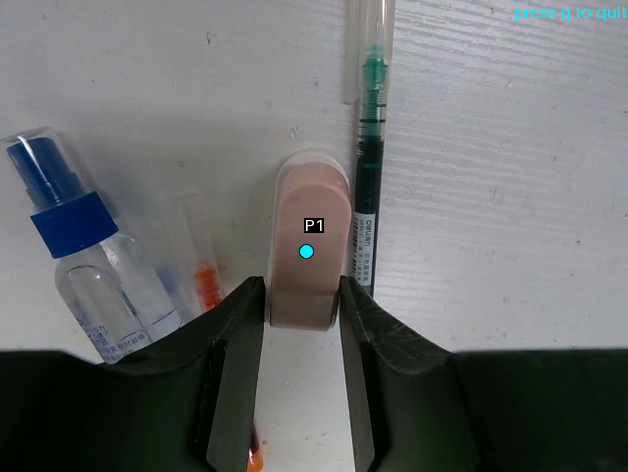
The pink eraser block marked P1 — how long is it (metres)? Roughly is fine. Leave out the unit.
0.06

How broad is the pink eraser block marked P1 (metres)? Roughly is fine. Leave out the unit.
0.02

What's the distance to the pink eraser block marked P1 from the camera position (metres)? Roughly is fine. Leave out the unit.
0.11

